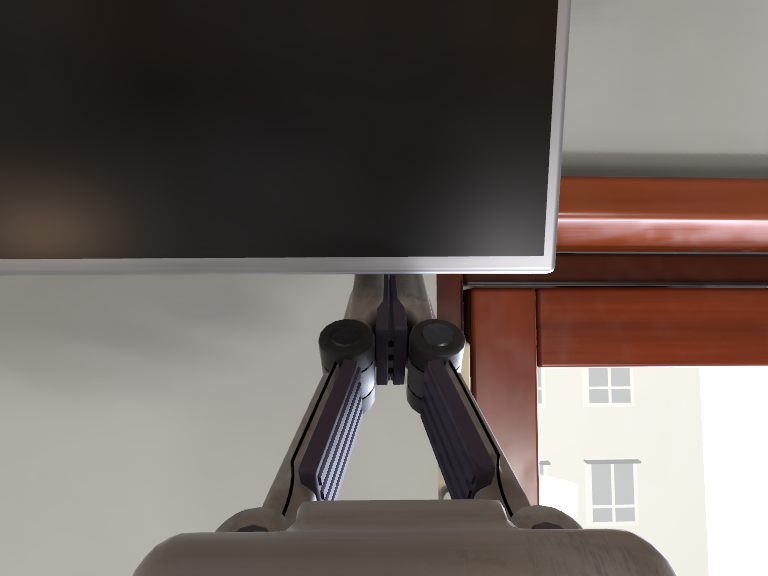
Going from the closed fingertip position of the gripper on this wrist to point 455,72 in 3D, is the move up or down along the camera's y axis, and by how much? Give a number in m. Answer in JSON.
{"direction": "up", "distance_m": 0.058}

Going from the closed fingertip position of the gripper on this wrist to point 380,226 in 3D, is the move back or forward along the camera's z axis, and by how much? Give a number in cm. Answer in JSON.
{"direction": "back", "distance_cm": 3.4}

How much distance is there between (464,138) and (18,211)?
12.4 centimetres

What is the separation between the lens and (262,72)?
0.098 meters

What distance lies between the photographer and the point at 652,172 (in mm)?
250

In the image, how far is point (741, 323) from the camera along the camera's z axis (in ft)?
1.065

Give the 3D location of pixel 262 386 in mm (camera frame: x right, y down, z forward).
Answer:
(-75, 61, 234)

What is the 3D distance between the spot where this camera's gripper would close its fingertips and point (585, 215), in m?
0.141

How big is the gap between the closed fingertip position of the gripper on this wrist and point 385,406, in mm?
122

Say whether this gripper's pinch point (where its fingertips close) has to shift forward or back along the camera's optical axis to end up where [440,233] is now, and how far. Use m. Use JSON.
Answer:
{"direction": "back", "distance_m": 0.034}

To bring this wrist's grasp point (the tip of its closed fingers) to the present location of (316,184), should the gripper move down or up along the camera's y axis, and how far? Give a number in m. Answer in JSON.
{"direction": "up", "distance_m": 0.031}

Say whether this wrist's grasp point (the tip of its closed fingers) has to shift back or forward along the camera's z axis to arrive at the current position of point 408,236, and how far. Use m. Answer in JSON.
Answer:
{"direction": "back", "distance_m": 0.034}

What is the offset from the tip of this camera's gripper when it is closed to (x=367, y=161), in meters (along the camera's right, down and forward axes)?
(-0.006, -0.037, -0.036)

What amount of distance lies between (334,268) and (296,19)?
63mm

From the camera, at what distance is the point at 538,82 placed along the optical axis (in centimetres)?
9.6

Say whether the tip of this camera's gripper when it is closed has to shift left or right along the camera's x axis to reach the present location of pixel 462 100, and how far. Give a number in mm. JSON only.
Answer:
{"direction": "right", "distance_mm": 18}

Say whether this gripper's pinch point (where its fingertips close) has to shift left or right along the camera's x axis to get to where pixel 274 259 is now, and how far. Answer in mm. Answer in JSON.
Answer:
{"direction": "left", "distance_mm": 32}

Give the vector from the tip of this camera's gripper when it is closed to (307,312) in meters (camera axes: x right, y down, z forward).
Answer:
(-0.050, 0.012, 0.101)

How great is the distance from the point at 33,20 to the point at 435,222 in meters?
0.116

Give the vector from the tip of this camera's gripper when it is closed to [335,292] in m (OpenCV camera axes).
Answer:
(-0.032, -0.001, 0.102)
